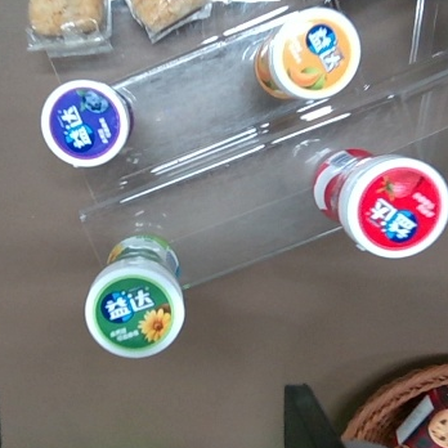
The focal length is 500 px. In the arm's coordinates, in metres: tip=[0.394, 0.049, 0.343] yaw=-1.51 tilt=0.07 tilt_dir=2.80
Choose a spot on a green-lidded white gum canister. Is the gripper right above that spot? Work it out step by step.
Green-lidded white gum canister: pixel (134, 310)
Spot straight below the gripper: (166, 275)
Offset right in the picture: about -0.017 m
Offset up in the picture: about -0.019 m
Picture right, in the arm's axes = (cos(yaw), sin(yaw)) = (cos(-1.51), sin(-1.51)) = (0.061, -0.998)
Picture up, in the arm's axes = (-sin(yaw), cos(yaw)) = (0.998, 0.061)
Move = offset right * picture right + offset up * picture up = -0.017 * (0.061, -0.998) + (-0.019) * (0.998, 0.061) = (-0.020, 0.016) m
New position = tip + move = (0.394, 0.049) + (-0.020, 0.016) = (0.374, 0.065) m
Distance to move = sqrt((-0.020)^2 + 0.016^2) = 0.026 m
Lined up (within 0.02 m)? 0.026 >= 0.02, so no
